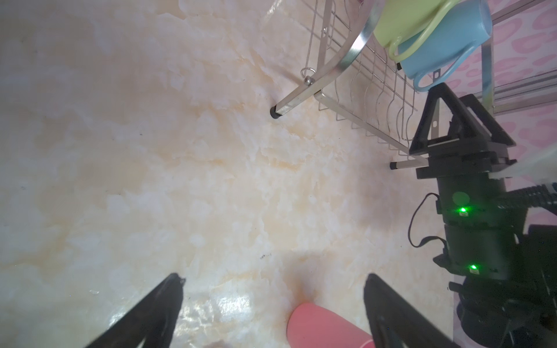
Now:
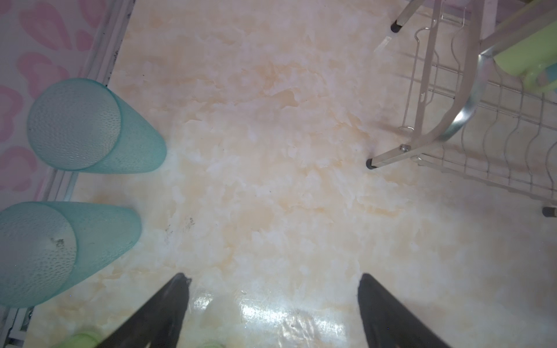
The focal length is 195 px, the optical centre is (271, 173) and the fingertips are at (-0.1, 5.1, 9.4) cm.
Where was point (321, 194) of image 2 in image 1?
[218, 142]
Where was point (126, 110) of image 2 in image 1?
out of view
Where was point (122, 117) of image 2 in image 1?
out of view
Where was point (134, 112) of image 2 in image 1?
out of view
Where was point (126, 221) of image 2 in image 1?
out of view
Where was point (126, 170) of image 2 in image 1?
out of view
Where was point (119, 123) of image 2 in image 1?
out of view
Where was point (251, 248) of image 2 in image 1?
[106, 222]
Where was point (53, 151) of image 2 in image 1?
out of view
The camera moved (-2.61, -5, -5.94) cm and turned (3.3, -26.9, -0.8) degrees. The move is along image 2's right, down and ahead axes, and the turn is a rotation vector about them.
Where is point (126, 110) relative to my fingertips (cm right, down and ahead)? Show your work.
Match in image 1: out of view, so can't triangulate
Depth: about 18.7 cm
Right of the camera: about -13.9 cm
Down from the camera: about -5.7 cm
Offset = (right, down, depth) - fingertips = (-13.9, -5.7, 18.7) - (-0.1, 5.1, 9.4) = (-13.8, -10.8, 9.3) cm
Would closing now pinch that exact spot? no
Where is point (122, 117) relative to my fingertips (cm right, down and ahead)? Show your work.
Match in image 1: out of view, so can't triangulate
Depth: about 17.7 cm
Right of the camera: about -13.5 cm
Down from the camera: about -4.8 cm
Offset = (right, down, depth) - fingertips = (-13.5, -4.8, 17.7) - (-0.1, 5.1, 9.4) = (-13.4, -9.9, 8.3) cm
Would closing now pinch that exact spot? no
